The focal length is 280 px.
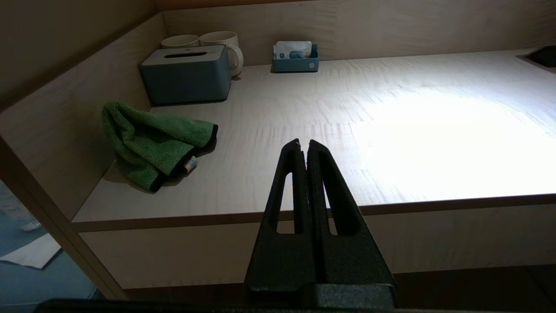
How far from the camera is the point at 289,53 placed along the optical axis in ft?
2.283

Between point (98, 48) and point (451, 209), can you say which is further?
point (98, 48)

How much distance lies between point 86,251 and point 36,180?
126mm

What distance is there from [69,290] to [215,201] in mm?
394

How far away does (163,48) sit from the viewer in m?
0.616

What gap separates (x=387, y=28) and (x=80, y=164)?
0.727 m

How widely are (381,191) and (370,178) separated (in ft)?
0.087

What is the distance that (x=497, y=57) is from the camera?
28.17 inches

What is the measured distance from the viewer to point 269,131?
0.495m

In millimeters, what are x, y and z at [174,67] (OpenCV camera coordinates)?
(-202, -180, 544)

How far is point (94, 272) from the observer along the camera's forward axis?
40.5 centimetres

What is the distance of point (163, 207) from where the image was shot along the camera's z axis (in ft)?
1.205

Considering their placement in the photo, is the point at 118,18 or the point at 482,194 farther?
the point at 118,18

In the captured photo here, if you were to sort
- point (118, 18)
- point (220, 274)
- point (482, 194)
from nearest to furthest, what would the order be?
point (482, 194)
point (220, 274)
point (118, 18)

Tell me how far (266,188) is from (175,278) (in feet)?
0.677

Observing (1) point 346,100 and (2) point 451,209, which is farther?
(1) point 346,100

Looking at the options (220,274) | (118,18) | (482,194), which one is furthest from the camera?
(118,18)

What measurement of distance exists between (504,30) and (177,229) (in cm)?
91.2

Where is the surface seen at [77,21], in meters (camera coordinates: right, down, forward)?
(-0.292, -0.201, 0.405)

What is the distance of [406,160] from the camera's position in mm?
414

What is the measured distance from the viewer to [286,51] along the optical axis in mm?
697

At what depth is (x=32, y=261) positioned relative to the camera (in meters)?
0.573

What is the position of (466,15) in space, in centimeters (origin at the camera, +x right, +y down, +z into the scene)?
(47.0, -36.3, 70.2)
